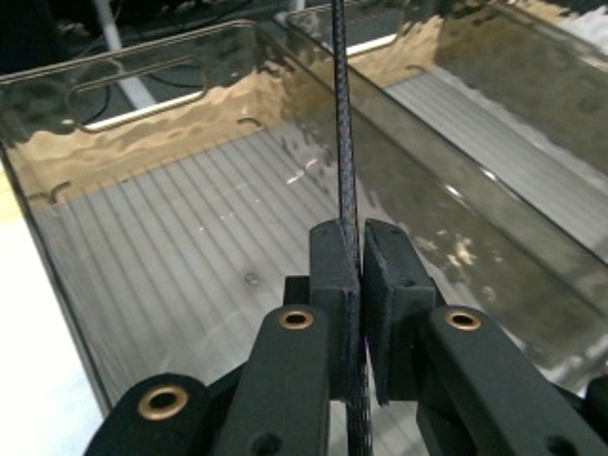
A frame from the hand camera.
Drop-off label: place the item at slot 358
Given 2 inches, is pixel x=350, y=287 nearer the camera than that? no
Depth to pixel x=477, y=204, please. around 7.7 inches
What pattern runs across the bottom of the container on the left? Parallel ridges or stripes
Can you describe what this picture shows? A black robot gripper holds a thin, dark, textured strip upright above an empty translucent bin, with another similar bin beside it.
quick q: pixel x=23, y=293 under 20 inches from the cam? yes
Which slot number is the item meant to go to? 358
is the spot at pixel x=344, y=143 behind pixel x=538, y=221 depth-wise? no
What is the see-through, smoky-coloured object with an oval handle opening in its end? A plastic bin
